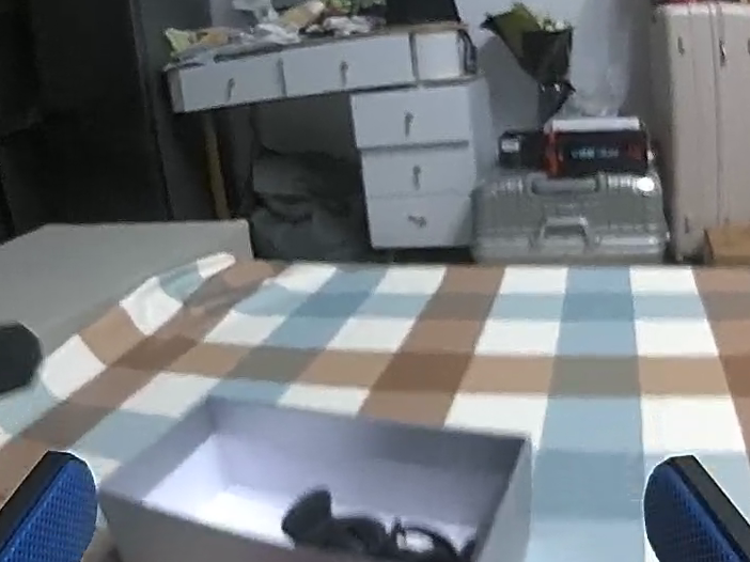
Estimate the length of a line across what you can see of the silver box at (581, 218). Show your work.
True size ≈ 45.9 cm
Edge pixels: (475, 218), (665, 218)
Size in the image = 665 - 475 = 190 px
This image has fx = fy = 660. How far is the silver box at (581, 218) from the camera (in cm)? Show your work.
Distance = focal length * true size / size in the image = 660 * 45.9 / 190 = 159.4 cm
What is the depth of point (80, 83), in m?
2.071
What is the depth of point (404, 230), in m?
1.934
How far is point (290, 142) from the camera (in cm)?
236.2
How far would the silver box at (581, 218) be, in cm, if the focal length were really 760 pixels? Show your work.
Distance = focal length * true size / size in the image = 760 * 45.9 / 190 = 183.6 cm
